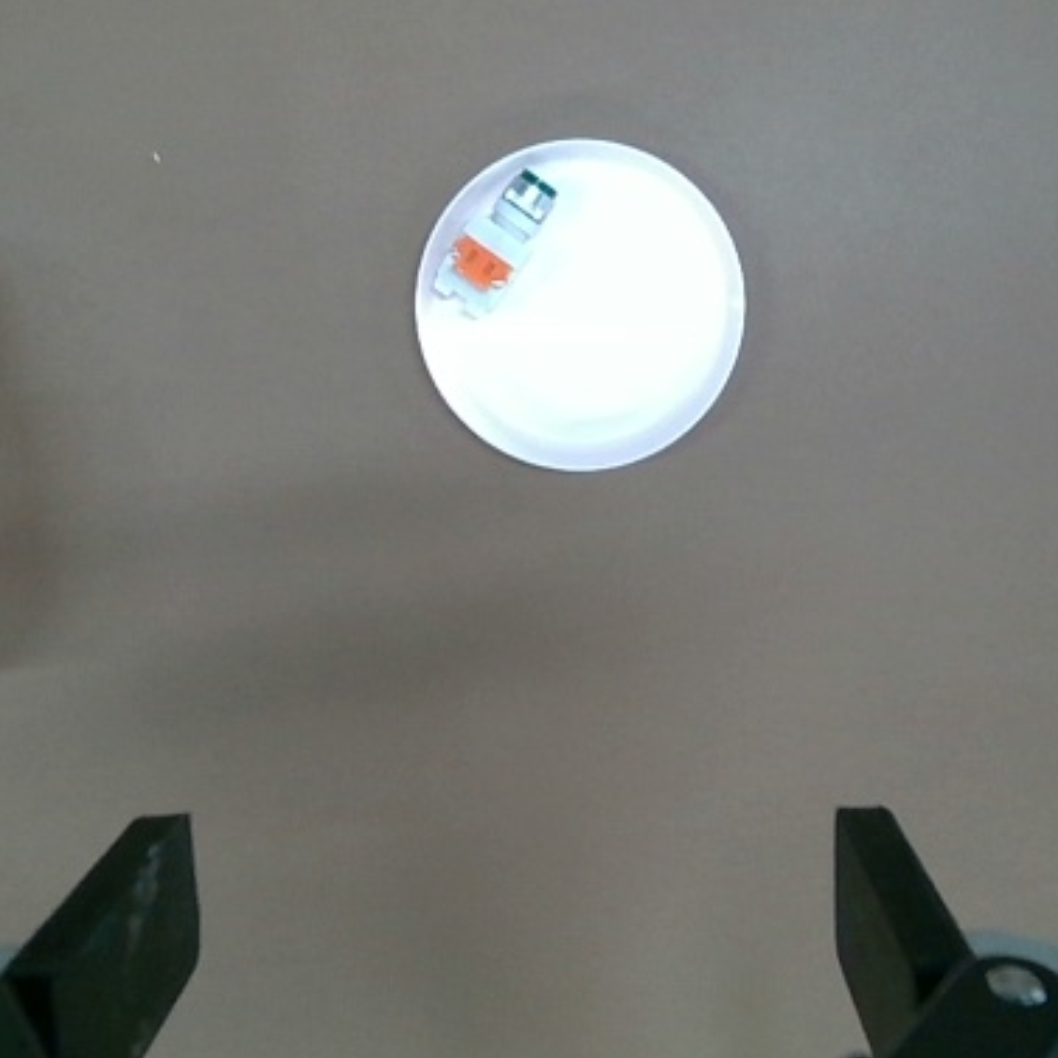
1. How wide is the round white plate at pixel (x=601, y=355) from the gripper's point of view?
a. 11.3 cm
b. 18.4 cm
b. 18.4 cm
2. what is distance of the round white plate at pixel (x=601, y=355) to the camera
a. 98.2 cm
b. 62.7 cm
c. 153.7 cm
b. 62.7 cm
